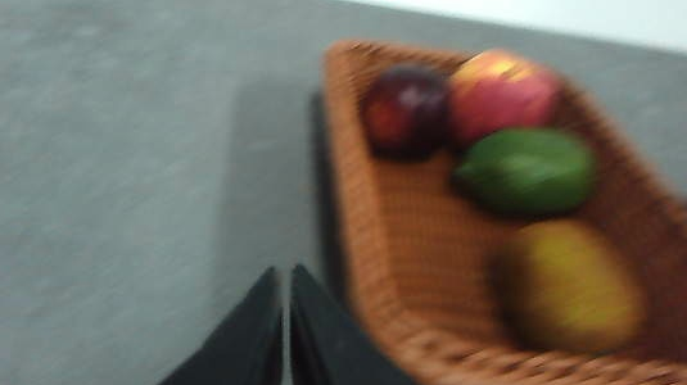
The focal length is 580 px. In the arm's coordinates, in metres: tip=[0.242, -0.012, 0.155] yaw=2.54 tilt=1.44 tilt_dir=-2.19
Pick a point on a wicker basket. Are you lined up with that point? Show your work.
Wicker basket: pixel (407, 258)
Where the gripper would land if it went straight down: below the picture
Offset right in the picture: about 0.083 m
Offset up in the picture: about 0.163 m
Picture right, in the arm's axes = (cos(yaw), sin(yaw)) = (cos(2.54), sin(2.54)) = (-0.824, 0.566)
Picture up, in the arm's axes = (-sin(yaw), cos(yaw)) = (-0.566, -0.824)
Move = offset right * picture right + offset up * picture up = 0.083 * (-0.824, 0.566) + 0.163 * (-0.566, -0.824) = (-0.161, -0.087) m
Goal = tip + move = (0.242, -0.012) + (-0.161, -0.087) = (0.081, -0.099) m
Distance to move = sqrt((-0.161)^2 + (-0.087)^2) = 0.183 m
Lined up (within 0.02 m)? 0.183 >= 0.02, so no
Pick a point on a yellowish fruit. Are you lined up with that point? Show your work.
Yellowish fruit: pixel (569, 286)
Where the gripper would land if it went straight down: below the picture
Offset right in the picture: about 0.139 m
Offset up in the picture: about 0.109 m
Picture right, in the arm's axes = (cos(yaw), sin(yaw)) = (cos(2.54), sin(2.54)) = (-0.824, 0.566)
Picture up, in the arm's axes = (-sin(yaw), cos(yaw)) = (-0.566, -0.824)
Move = offset right * picture right + offset up * picture up = 0.139 * (-0.824, 0.566) + 0.109 * (-0.566, -0.824) = (-0.176, -0.011) m
Goal = tip + move = (0.242, -0.012) + (-0.176, -0.011) = (0.066, -0.023) m
Distance to move = sqrt((-0.176)^2 + (-0.011)^2) = 0.176 m
Lined up (within 0.02 m)? 0.176 >= 0.02, so no
